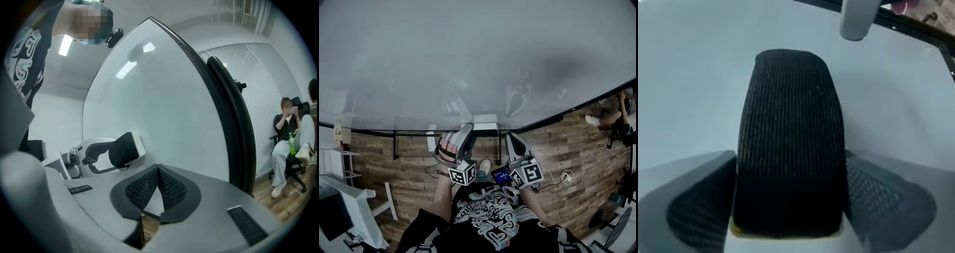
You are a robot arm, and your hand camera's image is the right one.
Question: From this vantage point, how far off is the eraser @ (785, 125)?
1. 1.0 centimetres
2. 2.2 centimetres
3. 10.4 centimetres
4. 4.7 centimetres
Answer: 3

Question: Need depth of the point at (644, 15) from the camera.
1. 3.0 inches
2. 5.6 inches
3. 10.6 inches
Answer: 2

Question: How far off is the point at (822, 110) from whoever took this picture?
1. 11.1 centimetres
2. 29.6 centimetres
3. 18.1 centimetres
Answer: 1

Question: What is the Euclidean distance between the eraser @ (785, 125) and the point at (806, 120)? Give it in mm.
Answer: 13 millimetres.

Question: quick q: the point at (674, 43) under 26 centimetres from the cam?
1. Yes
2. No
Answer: 1

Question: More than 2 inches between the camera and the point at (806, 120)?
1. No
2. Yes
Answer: 2

